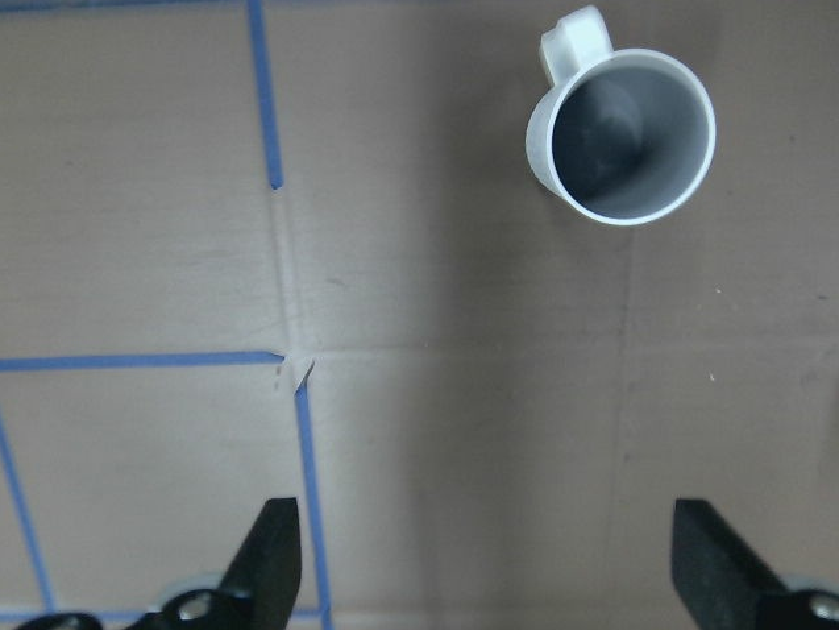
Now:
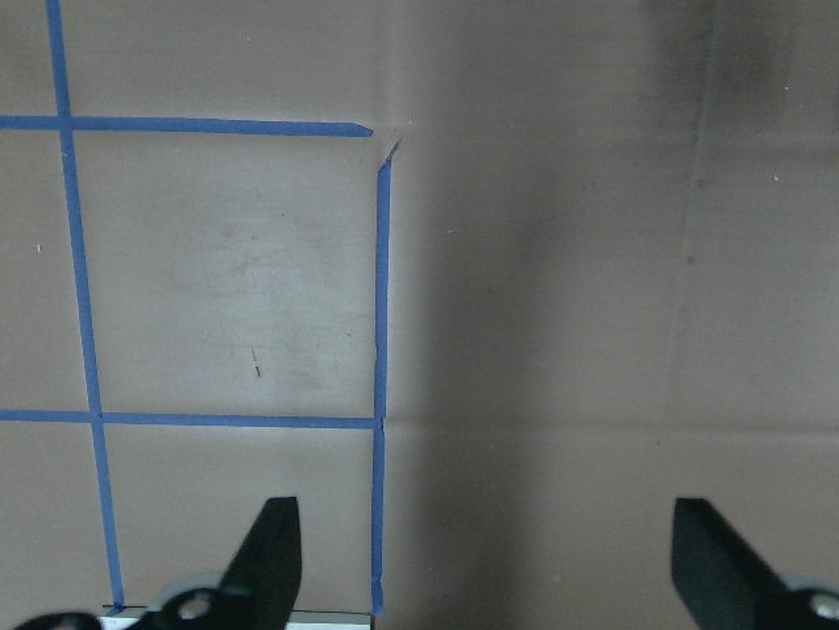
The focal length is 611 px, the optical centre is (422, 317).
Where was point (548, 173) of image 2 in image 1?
[469, 385]
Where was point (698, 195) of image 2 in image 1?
[630, 397]
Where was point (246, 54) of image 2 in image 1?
[148, 295]
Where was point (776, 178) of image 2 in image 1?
[713, 377]
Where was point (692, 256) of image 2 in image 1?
[627, 453]
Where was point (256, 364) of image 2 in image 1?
hidden
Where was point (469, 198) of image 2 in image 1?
[390, 412]
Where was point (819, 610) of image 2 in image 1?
on the gripper
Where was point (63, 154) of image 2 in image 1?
out of view
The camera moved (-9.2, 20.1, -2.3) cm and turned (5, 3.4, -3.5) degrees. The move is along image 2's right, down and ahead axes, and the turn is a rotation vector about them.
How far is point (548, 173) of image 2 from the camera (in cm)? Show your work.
Same point in image 1: (469, 385)
Lens distortion: small
Without the rotation = (469, 385) rotated by (-5, -3.4, 3.5) degrees = (427, 441)
Parallax in y = 441 - 173 = 268 px
Pixels from centre = 441 - 317 = 124 px
Depth = (focal length * move down - pixels from centre * move ahead) / parallax = (611 * 20.1 - 124 * (-2.3)) / 268 = (12281.1 - (-285.2)) / 268 = 12566.3 / 268 = 46.9 cm
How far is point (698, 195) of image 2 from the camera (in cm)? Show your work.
Same point in image 1: (630, 397)
Lens distortion: small
Without the rotation = (630, 397) rotated by (-5, -3.4, 3.5) degrees = (586, 462)
Parallax in y = 462 - 195 = 267 px
Pixels from centre = 462 - 317 = 145 px
Depth = (focal length * move down - pixels from centre * move ahead) / parallax = (611 * 20.1 - 145 * (-2.3)) / 267 = (12281.1 - (-333.5)) / 267 = 12614.6 / 267 = 47.2 cm
